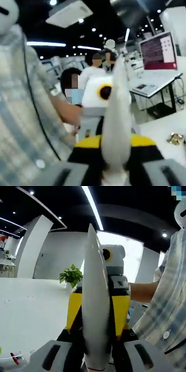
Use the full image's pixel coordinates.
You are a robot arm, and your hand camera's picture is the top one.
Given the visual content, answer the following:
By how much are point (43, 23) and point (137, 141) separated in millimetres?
3575

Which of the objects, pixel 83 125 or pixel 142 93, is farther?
pixel 142 93

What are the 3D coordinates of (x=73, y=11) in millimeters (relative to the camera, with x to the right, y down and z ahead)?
(-566, -1909, 2111)

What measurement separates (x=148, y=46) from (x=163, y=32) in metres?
0.181

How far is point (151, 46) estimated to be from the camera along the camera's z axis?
605 millimetres

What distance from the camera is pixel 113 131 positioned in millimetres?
89

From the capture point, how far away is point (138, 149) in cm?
7.7

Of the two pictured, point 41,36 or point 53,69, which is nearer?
point 41,36

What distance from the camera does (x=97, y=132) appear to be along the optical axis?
6.13 inches

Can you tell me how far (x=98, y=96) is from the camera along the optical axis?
16.2cm

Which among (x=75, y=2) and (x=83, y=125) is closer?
(x=83, y=125)

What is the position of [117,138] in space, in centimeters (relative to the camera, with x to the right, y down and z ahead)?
(1.9, 3.9, 8.6)

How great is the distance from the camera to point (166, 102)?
5.552 feet

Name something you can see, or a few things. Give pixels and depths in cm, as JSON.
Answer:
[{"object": "small gold packet", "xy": [175, 138], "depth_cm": 32.4}]

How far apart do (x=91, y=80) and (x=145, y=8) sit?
39.1 cm

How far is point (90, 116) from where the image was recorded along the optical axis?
17.3 cm

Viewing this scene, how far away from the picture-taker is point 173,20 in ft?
8.908

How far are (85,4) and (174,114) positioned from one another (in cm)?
268.7
